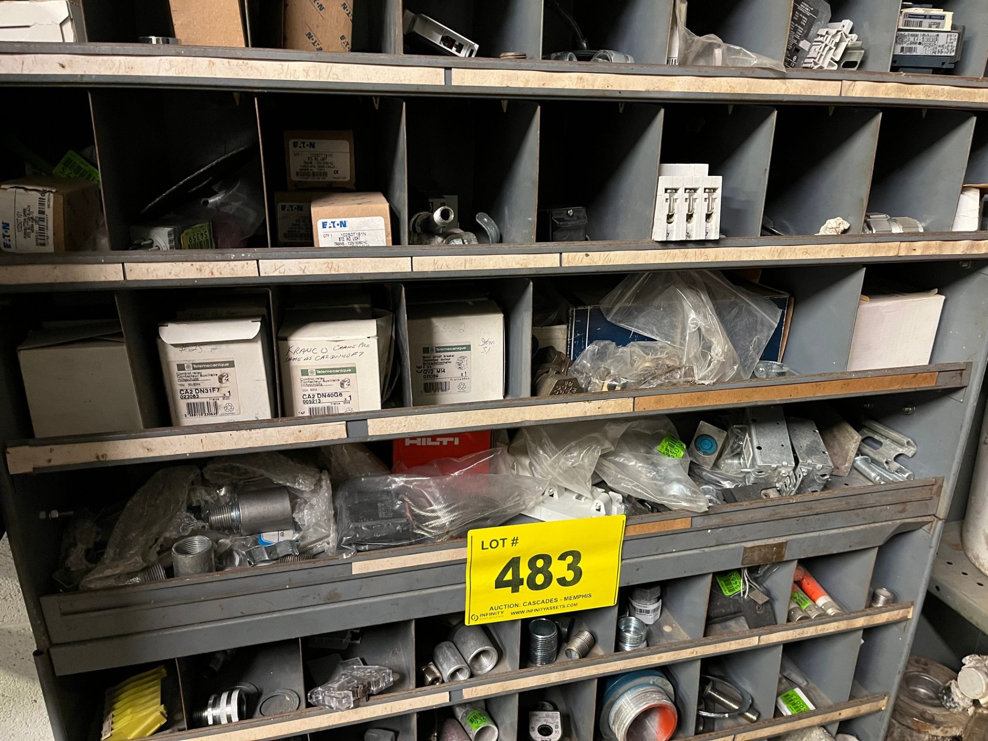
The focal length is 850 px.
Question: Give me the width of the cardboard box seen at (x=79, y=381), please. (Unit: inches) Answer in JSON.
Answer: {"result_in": 4.3}

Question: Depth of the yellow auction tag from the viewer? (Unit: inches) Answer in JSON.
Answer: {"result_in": 32.9}

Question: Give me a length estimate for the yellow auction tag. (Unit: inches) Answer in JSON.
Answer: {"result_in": 6.0}

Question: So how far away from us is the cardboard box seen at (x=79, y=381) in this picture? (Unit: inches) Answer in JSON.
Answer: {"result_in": 26.8}

